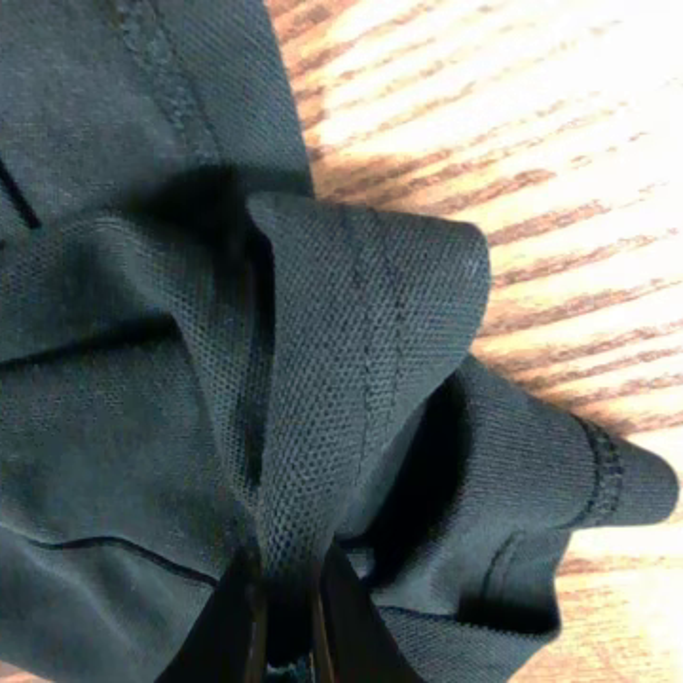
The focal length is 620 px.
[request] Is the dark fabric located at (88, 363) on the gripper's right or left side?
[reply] left
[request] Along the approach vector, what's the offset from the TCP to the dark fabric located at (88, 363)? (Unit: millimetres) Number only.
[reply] 30
